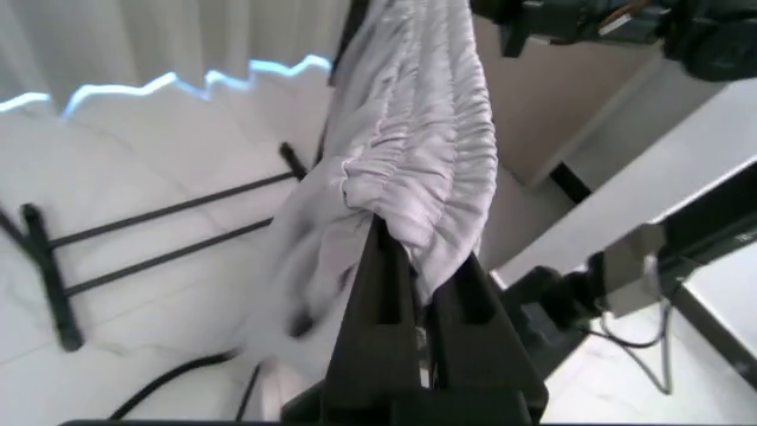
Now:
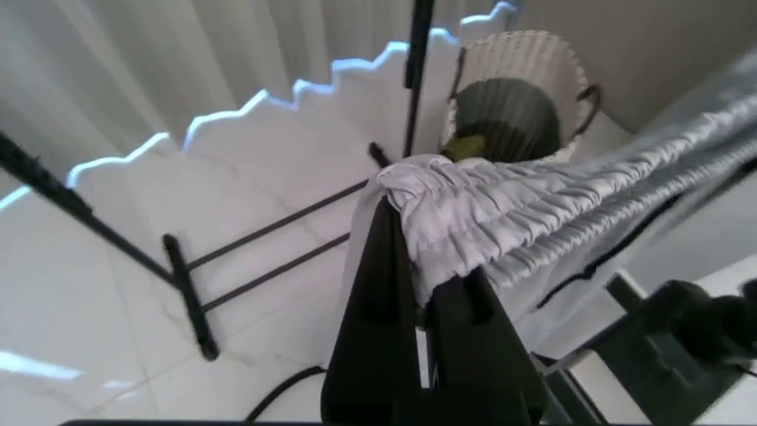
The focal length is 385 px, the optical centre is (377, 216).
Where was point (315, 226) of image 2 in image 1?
[216, 216]
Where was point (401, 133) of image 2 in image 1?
[313, 139]
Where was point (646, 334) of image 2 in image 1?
[521, 304]
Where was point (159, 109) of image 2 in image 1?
[41, 66]
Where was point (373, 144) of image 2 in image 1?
[284, 144]
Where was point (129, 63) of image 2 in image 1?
out of view
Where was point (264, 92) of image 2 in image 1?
[172, 75]
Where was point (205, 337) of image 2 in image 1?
[66, 324]
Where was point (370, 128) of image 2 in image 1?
[283, 131]
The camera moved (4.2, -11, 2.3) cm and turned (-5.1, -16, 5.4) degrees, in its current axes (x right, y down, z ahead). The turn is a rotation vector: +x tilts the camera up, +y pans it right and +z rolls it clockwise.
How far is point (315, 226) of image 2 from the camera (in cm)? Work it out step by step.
Same point in image 1: (216, 216)
Lens distortion: small
Without the rotation = (216, 216) rotated by (5.1, 16, -5.4) degrees = (331, 192)
Parallax in y = 192 - 226 = -34 px
Pixels from centre = 192 - 216 = -24 px
Depth = (focal length · move down - pixels from centre · move ahead) / parallax = (385 · (-11) - (-24) · 2.3) / (-34) = (-4235 - (-55.2)) / (-34) = -4179.8 / (-34) = 122.9 cm
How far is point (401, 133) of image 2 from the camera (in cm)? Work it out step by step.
Same point in image 1: (313, 139)
Lens distortion: small
Without the rotation = (313, 139) rotated by (5.1, 16, -5.4) degrees = (412, 105)
Parallax in y = 105 - 133 = -28 px
Pixels from centre = 105 - 216 = -111 px
Depth = (focal length · move down - pixels from centre · move ahead) / parallax = (385 · (-11) - (-111) · 2.3) / (-28) = (-4235 - (-255.3)) / (-28) = -3979.7 / (-28) = 142.1 cm
